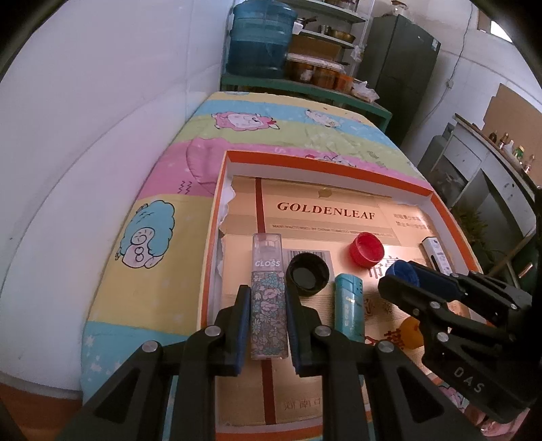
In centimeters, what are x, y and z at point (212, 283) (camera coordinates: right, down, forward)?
(-3.5, 2.9, 12.8)

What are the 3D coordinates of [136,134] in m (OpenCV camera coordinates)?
(-0.142, -0.110, 0.172)

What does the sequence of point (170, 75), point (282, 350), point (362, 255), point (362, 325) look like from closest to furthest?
point (282, 350) < point (362, 325) < point (362, 255) < point (170, 75)

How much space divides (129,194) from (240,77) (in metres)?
0.774

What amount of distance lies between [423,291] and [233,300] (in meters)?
0.124

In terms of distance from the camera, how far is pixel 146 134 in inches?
7.61

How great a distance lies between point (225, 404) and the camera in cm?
9.1

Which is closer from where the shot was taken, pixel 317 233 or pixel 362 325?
pixel 362 325

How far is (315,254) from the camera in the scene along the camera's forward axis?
0.163 meters

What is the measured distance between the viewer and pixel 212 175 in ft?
0.713

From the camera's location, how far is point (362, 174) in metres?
0.220

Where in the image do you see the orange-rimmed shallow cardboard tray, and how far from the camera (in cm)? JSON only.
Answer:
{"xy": [445, 217], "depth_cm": 21.3}

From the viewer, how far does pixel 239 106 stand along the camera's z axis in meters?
0.397

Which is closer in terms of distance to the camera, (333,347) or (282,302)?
(333,347)

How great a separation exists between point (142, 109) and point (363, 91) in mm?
976

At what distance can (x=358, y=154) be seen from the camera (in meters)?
0.323

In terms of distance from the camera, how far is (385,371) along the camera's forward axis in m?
0.052

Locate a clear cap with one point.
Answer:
[267,250]

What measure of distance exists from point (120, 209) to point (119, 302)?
94 millimetres
